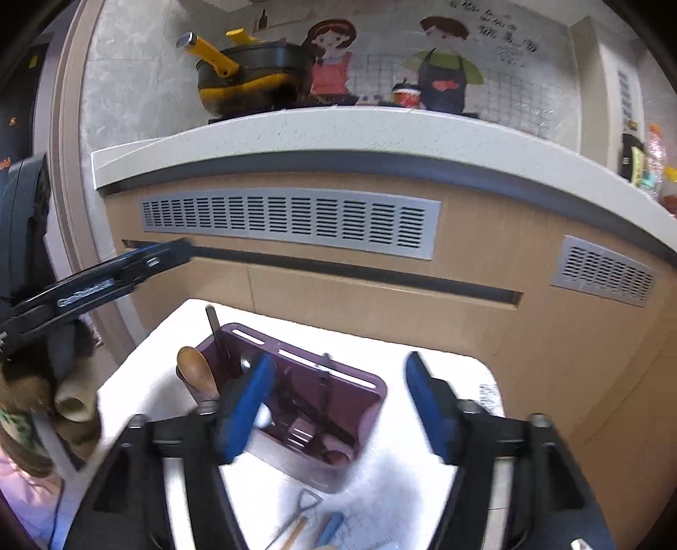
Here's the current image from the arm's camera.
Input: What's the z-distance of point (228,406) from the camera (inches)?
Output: 3.1 in
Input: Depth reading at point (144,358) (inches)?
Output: 13.3 in
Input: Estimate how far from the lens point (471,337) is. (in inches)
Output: 14.5 in
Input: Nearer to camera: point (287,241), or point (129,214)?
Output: Point (287,241)
